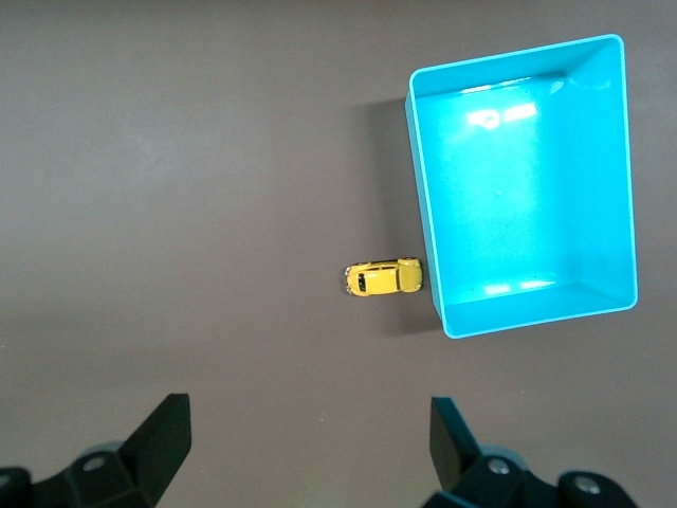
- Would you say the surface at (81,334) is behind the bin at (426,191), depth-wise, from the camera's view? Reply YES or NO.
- YES
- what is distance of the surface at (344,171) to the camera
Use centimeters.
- 57.9 cm
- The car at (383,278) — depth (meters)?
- 0.574 m
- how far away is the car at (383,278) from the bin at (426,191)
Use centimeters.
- 14.1 cm
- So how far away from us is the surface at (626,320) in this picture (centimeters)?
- 61.2 cm
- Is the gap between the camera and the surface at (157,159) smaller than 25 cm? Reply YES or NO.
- NO
